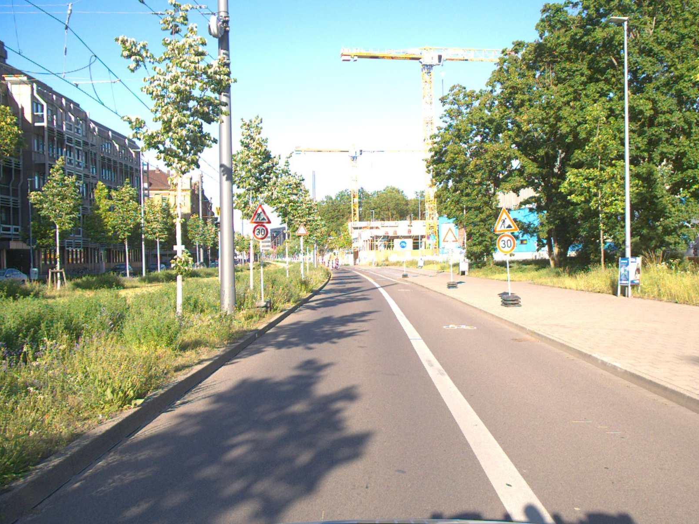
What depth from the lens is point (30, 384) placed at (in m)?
7.50

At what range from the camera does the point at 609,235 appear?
3472 cm

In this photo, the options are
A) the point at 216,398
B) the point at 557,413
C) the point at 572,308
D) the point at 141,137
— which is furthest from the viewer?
the point at 572,308

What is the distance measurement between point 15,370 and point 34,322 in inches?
71.8

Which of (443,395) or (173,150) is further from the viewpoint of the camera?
(173,150)

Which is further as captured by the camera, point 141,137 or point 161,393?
point 141,137

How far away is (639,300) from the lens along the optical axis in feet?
67.9

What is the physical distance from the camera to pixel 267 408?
749 centimetres

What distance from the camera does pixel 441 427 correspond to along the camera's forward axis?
259 inches

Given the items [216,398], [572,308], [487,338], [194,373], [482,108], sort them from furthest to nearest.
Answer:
[482,108], [572,308], [487,338], [194,373], [216,398]

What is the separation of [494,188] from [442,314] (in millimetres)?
36371

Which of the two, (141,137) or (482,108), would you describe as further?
(482,108)

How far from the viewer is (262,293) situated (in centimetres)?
2220

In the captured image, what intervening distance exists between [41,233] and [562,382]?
215ft

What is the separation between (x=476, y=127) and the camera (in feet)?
170

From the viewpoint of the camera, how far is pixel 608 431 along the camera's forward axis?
637 cm

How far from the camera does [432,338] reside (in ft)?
46.3

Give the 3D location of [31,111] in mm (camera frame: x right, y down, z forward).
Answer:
(-35436, -16035, 79889)

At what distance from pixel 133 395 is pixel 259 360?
4.47 metres

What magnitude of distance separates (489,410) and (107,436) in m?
3.69

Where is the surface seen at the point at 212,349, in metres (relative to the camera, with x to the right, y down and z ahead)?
(-2.16, 1.32, 11.27)

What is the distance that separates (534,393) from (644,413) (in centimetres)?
142

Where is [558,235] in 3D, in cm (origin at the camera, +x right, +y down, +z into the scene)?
(1444, -178, 4819)
